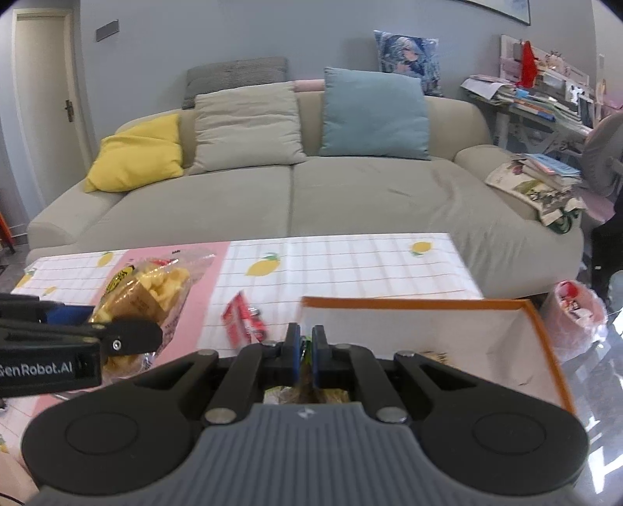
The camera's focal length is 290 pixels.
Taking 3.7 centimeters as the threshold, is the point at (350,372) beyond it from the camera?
yes
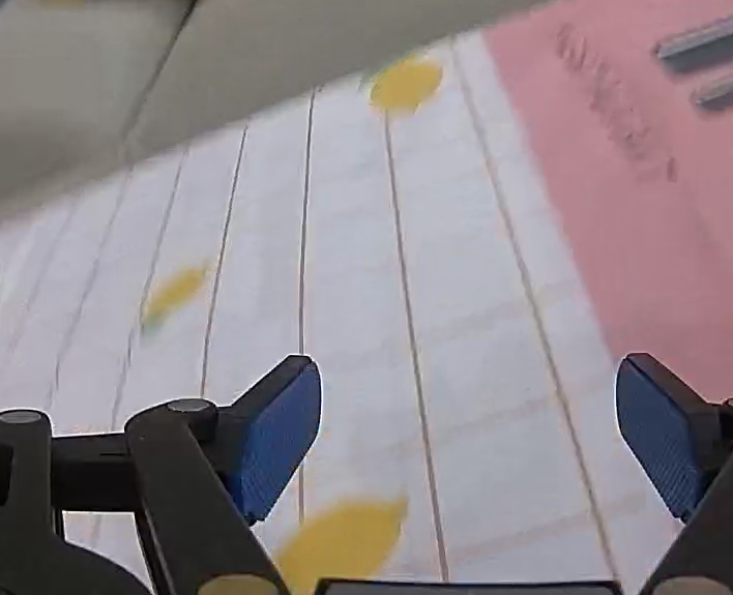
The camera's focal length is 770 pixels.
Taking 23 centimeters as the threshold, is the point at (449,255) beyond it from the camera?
yes
